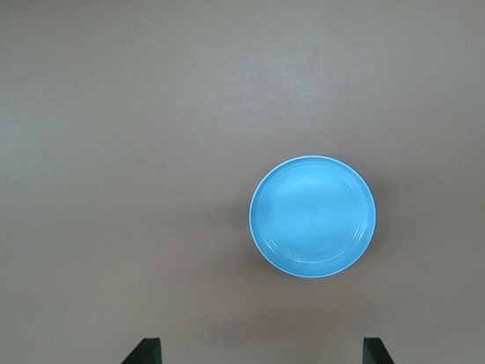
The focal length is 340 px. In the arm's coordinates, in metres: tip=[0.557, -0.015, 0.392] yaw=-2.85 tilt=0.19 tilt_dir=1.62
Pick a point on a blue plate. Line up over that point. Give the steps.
Blue plate: at (312, 216)
Spot straight below the gripper: (289, 187)
Error right in the image ≈ 0.036 m
Error up in the image ≈ -0.050 m
Image right, in the arm's axes = (cos(yaw), sin(yaw)) = (cos(-2.85), sin(-2.85)) = (-0.958, -0.287)
Image up, in the arm's axes = (-sin(yaw), cos(yaw)) = (0.287, -0.958)
Move = error right × image right + error up × image up = 0.036 × (-0.958, -0.287) + (-0.050) × (0.287, -0.958) = (-0.049, 0.038) m
Goal = tip + move = (0.557, -0.015) + (-0.049, 0.038) = (0.508, 0.023) m
Length of the move = √((-0.049)² + 0.038²) = 0.062 m
Already lined up (within 0.02 m)? 0.062 ≥ 0.02, so no
